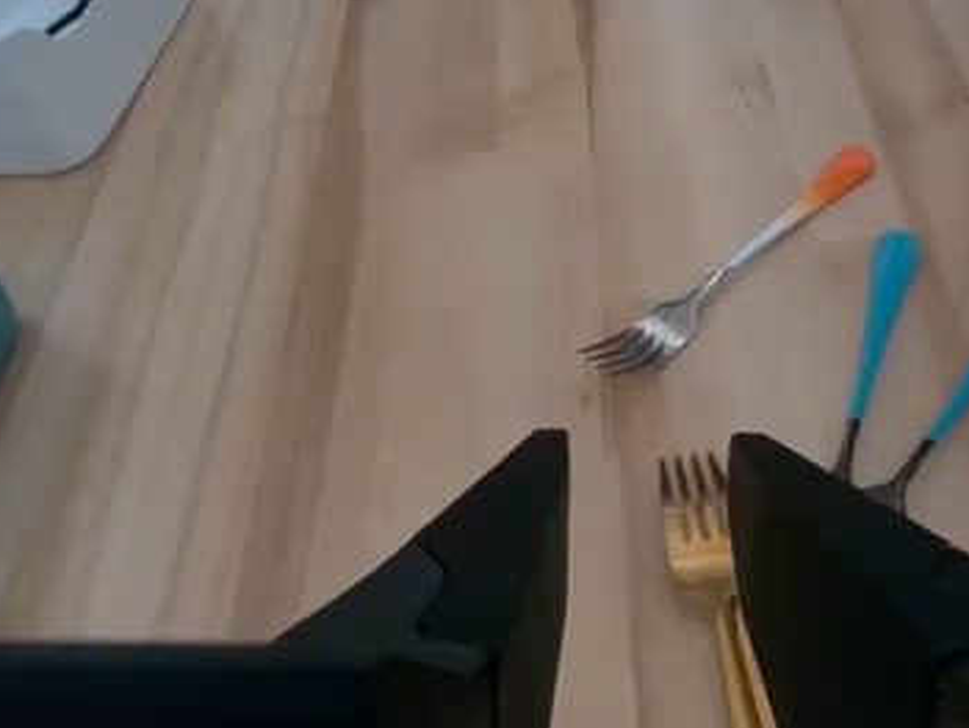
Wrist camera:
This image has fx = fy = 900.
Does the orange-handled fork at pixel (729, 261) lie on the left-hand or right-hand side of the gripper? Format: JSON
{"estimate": "right"}

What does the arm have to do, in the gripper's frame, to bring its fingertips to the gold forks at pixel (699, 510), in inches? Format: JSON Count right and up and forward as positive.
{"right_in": 1.1, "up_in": -4.1, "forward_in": 6.5}

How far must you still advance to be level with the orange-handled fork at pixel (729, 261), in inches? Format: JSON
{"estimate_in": 10.7}

